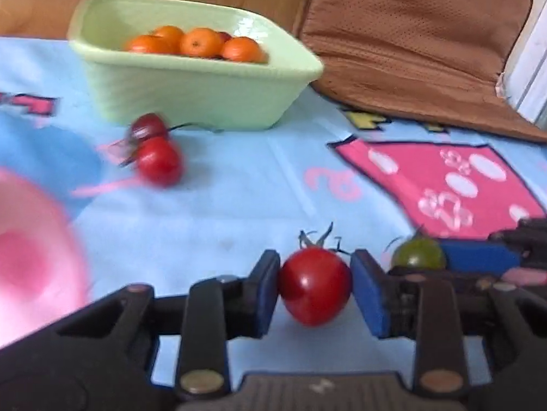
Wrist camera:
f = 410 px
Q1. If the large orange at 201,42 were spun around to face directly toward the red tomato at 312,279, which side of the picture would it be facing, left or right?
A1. right

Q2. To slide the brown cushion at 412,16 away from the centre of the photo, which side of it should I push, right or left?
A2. left

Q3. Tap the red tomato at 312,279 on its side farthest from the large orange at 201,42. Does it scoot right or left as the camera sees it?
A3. left

